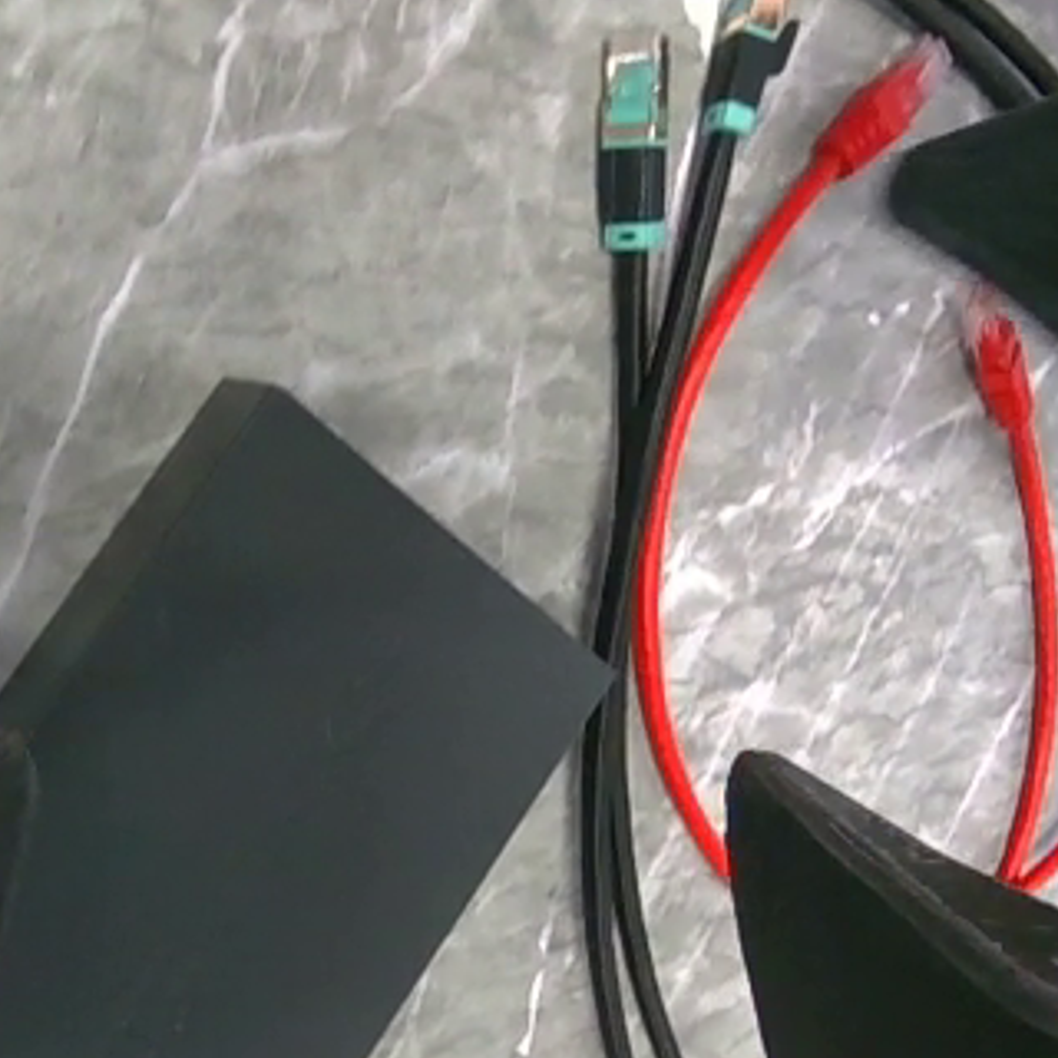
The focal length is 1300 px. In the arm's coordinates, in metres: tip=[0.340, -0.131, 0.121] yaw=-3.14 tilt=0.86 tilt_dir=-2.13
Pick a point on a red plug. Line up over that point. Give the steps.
Red plug: at (894, 97)
Where the gripper would land: (131, 645)
Gap right in the picture: about 0.188 m
Gap up in the picture: about 0.112 m
Picture right, in the arm's axes = (cos(yaw), sin(yaw)) = (cos(-3.14), sin(-3.14)) = (-1.000, -0.002)
Picture up, in the arm's axes = (-sin(yaw), cos(yaw)) = (0.002, -1.000)
Move = gap right * picture right + gap up * picture up = 0.188 * (-1.000, -0.002) + 0.112 * (0.002, -1.000) = (-0.188, -0.112) m
Goal = tip + move = (0.340, -0.131) + (-0.188, -0.112) = (0.152, -0.243) m
Distance to move = sqrt((-0.188)^2 + (-0.112)^2) = 0.219 m
Lined up to begin with (within 0.02 m)? 0.219 >= 0.02, so no
